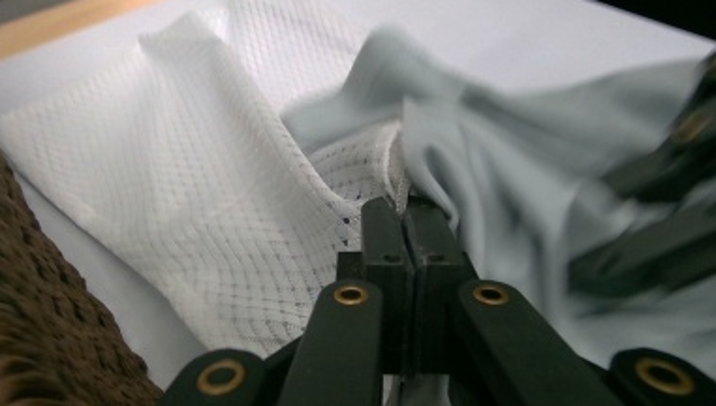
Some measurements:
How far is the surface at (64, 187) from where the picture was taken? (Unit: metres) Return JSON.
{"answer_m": 0.226}
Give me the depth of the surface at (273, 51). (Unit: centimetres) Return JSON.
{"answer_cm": 31.1}
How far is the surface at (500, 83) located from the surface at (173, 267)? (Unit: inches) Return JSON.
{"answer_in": 9.8}
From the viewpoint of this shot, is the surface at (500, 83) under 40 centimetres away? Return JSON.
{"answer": true}
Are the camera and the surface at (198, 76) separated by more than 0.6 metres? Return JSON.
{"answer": false}
